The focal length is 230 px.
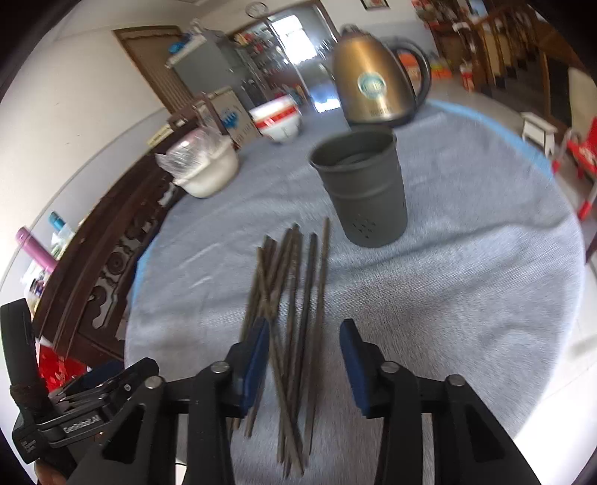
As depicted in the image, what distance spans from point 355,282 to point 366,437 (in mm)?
136

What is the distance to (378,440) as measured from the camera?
0.396ft

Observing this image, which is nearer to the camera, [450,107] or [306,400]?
[306,400]

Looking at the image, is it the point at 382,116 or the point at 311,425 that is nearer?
the point at 311,425

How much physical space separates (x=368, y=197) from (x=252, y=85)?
3.37 meters

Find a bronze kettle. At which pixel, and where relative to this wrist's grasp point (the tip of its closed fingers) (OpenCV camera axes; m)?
(373, 86), offset (0.128, -0.356, 0.179)

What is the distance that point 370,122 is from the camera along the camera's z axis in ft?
1.22

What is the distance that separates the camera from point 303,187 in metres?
0.35

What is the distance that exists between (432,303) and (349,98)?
404 millimetres

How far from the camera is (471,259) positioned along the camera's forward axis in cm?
16.5

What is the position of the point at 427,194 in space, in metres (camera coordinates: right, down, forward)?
(0.150, -0.082, 0.237)

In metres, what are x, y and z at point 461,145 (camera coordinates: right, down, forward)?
(0.253, -0.187, 0.263)

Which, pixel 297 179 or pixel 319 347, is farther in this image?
pixel 297 179

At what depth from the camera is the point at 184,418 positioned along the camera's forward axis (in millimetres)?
184

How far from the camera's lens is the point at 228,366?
0.08 m

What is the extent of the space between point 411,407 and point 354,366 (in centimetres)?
3.3

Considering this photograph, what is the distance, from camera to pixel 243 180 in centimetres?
48.7

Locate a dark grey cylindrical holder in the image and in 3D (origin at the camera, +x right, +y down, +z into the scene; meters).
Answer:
(362, 190), at (0.048, -0.057, 0.172)

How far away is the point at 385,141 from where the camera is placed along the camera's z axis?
0.18 metres
